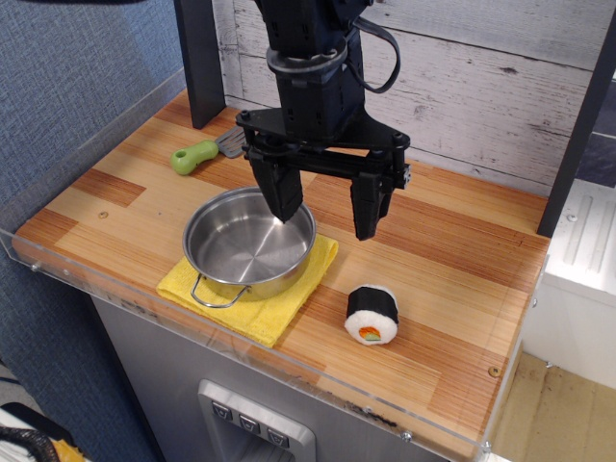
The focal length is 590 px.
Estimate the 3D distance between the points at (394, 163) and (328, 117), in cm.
4.1
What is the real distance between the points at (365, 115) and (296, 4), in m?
0.077
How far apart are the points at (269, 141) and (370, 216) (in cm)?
7.1
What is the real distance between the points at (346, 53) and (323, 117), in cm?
3.3
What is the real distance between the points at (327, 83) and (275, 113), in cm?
5.6
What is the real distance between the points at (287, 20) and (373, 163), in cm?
8.4
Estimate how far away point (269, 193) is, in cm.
34.6
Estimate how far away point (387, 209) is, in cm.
34.3
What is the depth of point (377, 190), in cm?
30.6
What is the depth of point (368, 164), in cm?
30.6
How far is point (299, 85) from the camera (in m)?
0.287
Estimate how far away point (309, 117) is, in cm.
29.8
